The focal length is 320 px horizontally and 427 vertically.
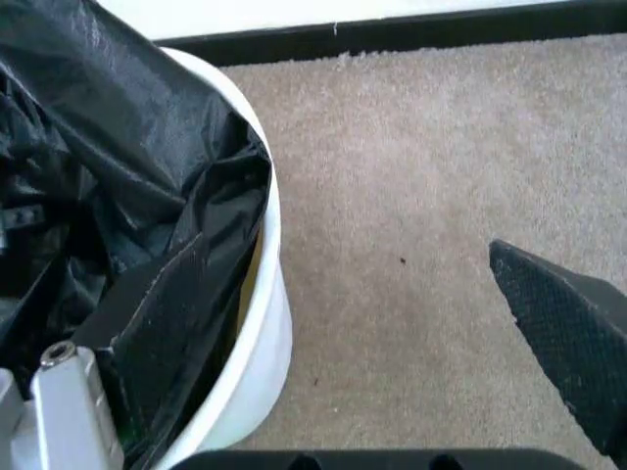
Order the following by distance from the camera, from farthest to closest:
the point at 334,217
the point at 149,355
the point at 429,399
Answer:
the point at 334,217 > the point at 429,399 > the point at 149,355

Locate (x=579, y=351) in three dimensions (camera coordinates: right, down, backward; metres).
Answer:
(0.069, 0.022, -0.080)

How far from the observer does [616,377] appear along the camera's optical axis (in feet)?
0.231

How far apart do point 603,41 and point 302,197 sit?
575 mm

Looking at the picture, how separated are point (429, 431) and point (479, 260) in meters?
0.196

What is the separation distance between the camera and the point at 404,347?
435mm

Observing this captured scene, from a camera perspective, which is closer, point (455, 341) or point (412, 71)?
point (455, 341)

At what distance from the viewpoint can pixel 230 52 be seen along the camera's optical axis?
0.603m

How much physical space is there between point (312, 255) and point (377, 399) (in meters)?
0.178

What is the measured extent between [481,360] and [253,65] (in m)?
0.541

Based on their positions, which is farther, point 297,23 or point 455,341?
point 297,23

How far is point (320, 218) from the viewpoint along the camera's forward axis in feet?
1.659

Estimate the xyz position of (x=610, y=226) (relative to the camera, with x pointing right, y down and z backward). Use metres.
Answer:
(0.444, -0.011, -0.459)

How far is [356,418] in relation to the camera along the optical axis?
41.3 cm

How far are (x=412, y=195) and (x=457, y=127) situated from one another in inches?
5.02

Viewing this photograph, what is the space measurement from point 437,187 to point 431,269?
0.348 feet

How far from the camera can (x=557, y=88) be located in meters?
0.540

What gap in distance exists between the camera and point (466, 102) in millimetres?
549

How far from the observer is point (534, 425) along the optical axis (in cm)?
39.1

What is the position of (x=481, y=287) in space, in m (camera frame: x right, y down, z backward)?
(0.247, 0.054, -0.450)

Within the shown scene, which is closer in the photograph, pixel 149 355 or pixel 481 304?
pixel 149 355

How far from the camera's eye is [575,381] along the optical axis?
0.082 m

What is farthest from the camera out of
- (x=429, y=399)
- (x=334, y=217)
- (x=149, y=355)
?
(x=334, y=217)
